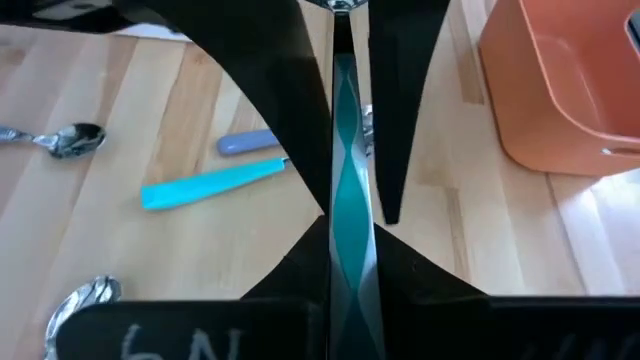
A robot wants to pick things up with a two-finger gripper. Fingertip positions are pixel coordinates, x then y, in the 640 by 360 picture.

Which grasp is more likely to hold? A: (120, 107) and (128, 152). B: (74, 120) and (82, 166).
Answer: B

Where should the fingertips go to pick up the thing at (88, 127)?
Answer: [[79, 118], [79, 167]]

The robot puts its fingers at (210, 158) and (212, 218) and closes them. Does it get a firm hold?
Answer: Yes

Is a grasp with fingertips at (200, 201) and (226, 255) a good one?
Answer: No

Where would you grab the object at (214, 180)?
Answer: [[217, 162], [228, 206]]

